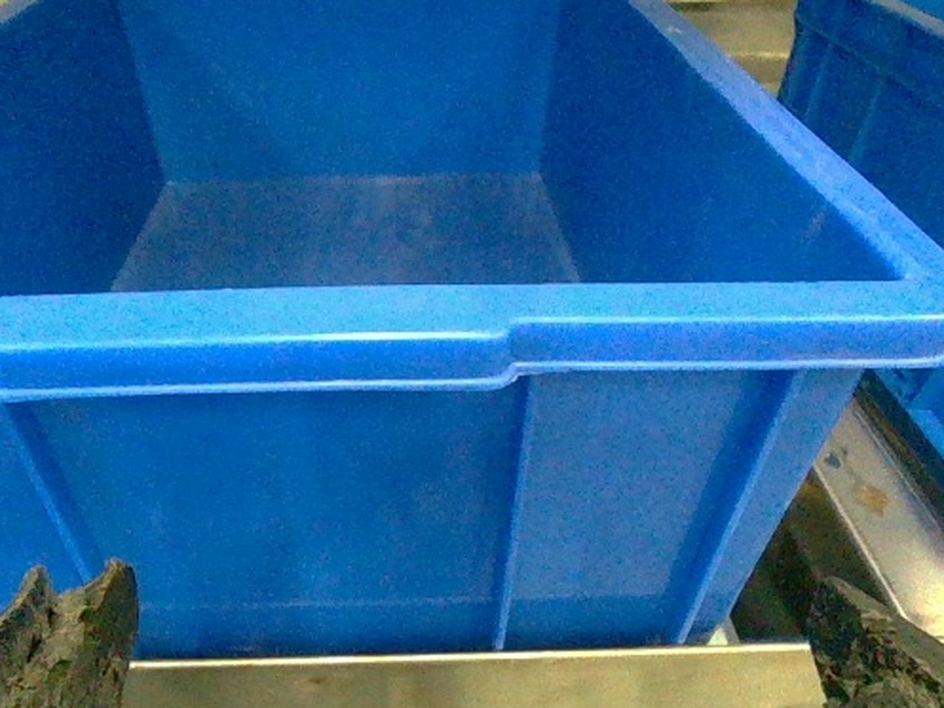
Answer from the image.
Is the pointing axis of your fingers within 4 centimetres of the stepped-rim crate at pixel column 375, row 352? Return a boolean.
true
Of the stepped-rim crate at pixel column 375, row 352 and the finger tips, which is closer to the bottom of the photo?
the finger tips
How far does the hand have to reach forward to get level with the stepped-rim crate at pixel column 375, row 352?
~0.074 metres
